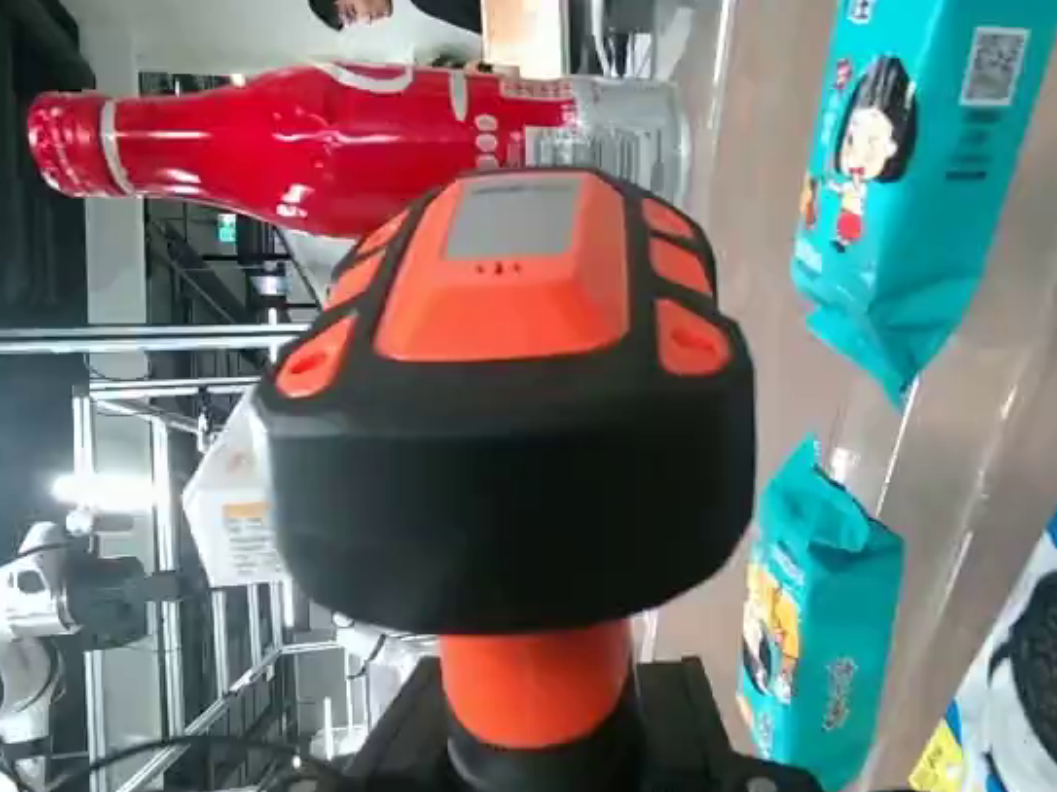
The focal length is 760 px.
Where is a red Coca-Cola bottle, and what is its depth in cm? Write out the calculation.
Position in the image: (349, 139)
Edges: (34, 150), (686, 150)
Size in pixels = 686 - 34 = 652 px
Actual size: about 18.5 cm
Depth = focal length * actual size / size in pixels = 760 * 18.5 / 652 = 21.6 cm
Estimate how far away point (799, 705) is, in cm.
23.7
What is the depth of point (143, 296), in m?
4.708
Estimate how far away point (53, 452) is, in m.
4.263
